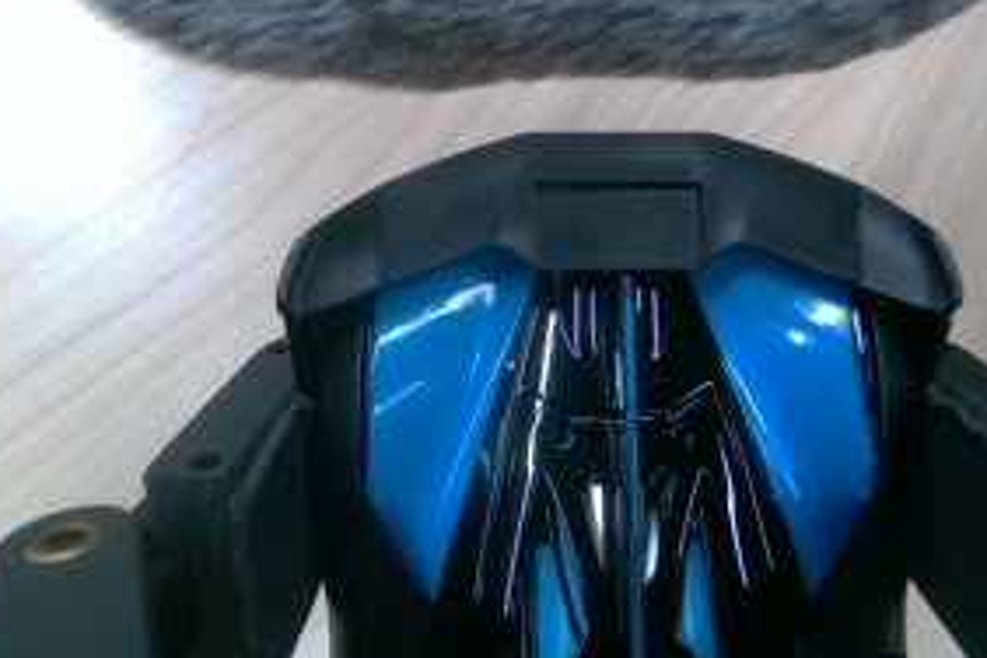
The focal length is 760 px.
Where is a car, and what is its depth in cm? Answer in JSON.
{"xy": [435, 414], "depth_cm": 7.4}
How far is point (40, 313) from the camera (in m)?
0.21
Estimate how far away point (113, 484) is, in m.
0.19
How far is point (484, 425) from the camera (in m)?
0.07
